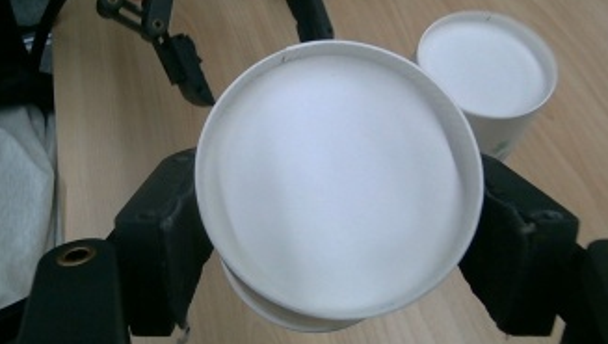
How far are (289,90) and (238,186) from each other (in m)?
0.021

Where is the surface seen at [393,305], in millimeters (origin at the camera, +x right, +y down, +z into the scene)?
(15, 23, 70)

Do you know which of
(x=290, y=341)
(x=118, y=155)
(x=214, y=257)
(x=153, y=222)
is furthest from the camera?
(x=118, y=155)

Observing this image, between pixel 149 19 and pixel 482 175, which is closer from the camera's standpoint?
pixel 482 175

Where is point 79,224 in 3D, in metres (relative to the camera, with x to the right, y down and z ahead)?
(-0.178, 0.041, 0.315)

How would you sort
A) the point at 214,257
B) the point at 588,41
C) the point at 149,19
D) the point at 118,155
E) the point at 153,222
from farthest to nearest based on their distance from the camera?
the point at 588,41 → the point at 118,155 → the point at 214,257 → the point at 149,19 → the point at 153,222

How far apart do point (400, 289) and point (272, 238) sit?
0.024 m

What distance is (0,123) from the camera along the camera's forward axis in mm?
353

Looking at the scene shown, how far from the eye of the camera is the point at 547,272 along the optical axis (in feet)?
0.232

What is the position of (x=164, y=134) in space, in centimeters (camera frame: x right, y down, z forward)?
(-12.2, -3.2, 34.8)

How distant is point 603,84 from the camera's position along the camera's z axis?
0.367 m

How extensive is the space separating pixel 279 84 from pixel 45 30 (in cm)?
42.4

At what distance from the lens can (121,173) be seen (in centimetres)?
33.3

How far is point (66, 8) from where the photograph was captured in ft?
1.347

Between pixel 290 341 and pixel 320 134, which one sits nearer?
pixel 320 134

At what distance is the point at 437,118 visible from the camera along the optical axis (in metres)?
0.080

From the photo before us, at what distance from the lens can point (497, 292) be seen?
77 millimetres

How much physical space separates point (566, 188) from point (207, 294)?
28.9 cm

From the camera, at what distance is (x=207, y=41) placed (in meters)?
0.391

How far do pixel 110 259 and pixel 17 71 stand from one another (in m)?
0.394

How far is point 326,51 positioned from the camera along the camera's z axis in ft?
0.260

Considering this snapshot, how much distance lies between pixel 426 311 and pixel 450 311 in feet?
0.055
